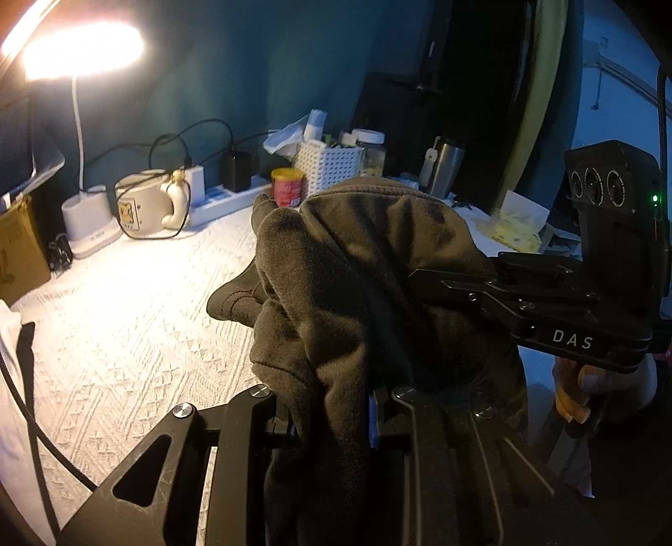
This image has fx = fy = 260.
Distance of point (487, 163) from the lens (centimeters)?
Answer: 74.6 cm
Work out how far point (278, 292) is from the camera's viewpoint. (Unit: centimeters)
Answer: 9.4 cm
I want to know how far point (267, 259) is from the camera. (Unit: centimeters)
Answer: 9.9 cm
